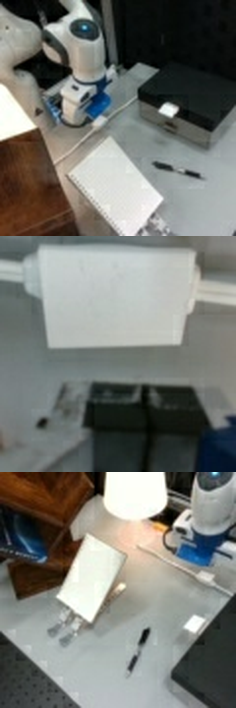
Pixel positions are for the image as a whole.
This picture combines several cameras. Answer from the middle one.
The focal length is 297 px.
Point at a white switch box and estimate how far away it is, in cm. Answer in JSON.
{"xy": [114, 295], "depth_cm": 8.9}
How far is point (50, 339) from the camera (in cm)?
9.4
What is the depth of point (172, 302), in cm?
9.1
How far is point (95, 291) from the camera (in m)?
0.09
